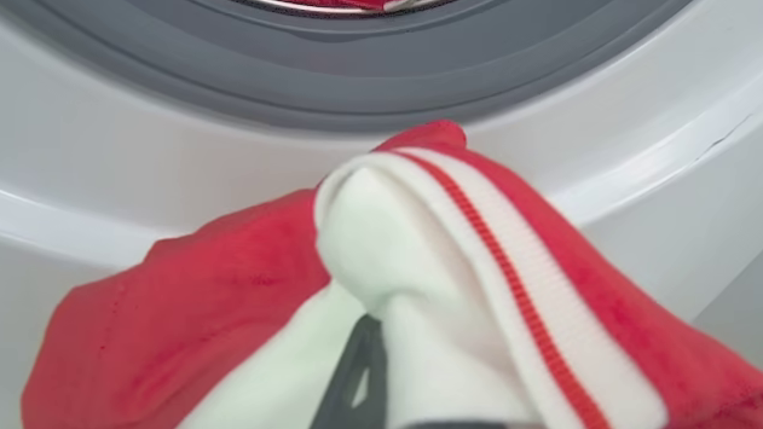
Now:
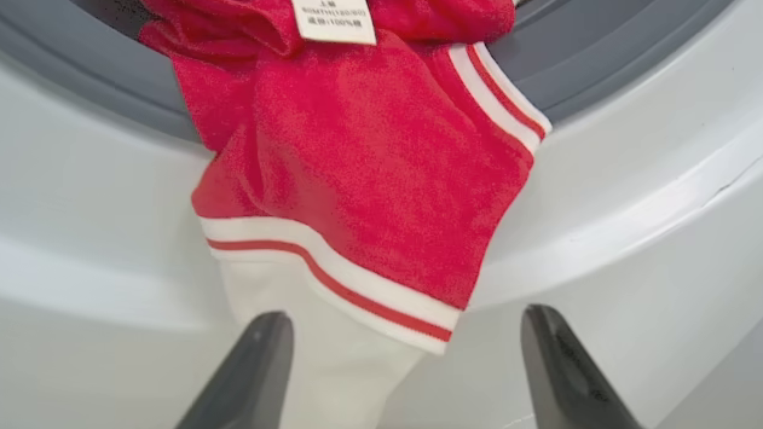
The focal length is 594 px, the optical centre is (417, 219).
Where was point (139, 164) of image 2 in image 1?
[167, 141]
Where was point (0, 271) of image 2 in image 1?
[49, 240]
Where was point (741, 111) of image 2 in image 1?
[733, 71]
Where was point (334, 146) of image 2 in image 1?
moved
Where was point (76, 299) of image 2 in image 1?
[118, 261]
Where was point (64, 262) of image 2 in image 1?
[104, 229]
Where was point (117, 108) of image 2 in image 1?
[146, 92]
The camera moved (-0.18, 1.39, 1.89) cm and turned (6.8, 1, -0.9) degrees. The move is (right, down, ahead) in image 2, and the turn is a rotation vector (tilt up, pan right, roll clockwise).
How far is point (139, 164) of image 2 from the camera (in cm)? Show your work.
Match in image 1: (167, 141)
Lens distortion: small
Corrected for the turn = (167, 141) rotated by (-6.8, -1, 0.9) degrees = (158, 208)
Parallax in y = 208 - 164 = 44 px
Pixels from centre = 208 - 219 = -11 px
Depth = (focal length * move down - pixels from centre * move ahead) / parallax = (594 * 1.39 - (-11) * 1.89) / 44 = (825.66 - (-20.79)) / 44 = 846.45 / 44 = 19.2 cm
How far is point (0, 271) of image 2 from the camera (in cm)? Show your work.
Match in image 1: (49, 240)
Lens distortion: small
Corrected for the turn = (49, 240) rotated by (-6.8, -1, 0.9) degrees = (30, 306)
Parallax in y = 306 - 271 = 35 px
Pixels from centre = 306 - 219 = 87 px
Depth = (focal length * move down - pixels from centre * move ahead) / parallax = (594 * 1.39 - 87 * 1.89) / 35 = (825.66 - 164.43) / 35 = 661.23 / 35 = 18.9 cm
